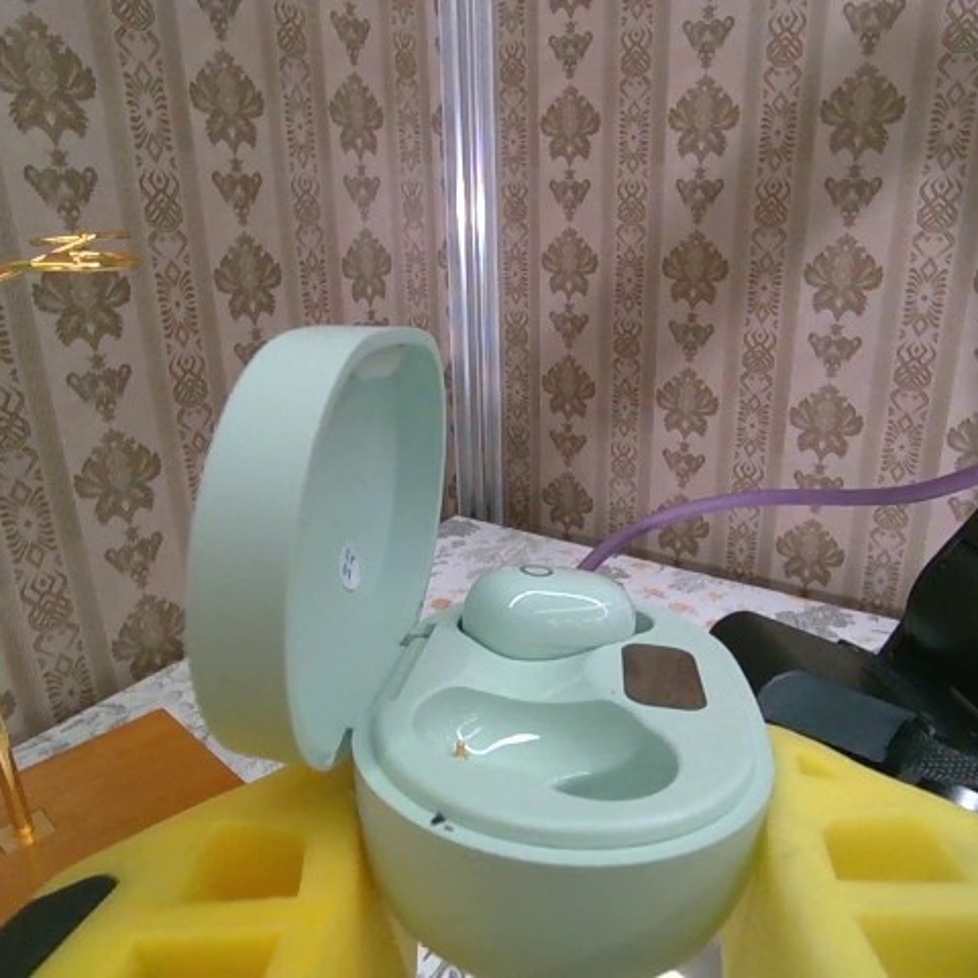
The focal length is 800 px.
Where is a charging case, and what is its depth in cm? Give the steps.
Position in the image: (561, 809)
Edges: (218, 426), (705, 940)
Apparent size = √((705 − 218)² + (940 − 426)²) = 708 px
Actual size ≈ 5.8 cm
Distance from the camera = focal length × actual size / apparent size = 800 × 5.8 / 708 = 6.6 cm
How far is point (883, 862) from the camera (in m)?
0.069
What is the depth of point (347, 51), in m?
0.713
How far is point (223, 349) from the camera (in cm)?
65.8
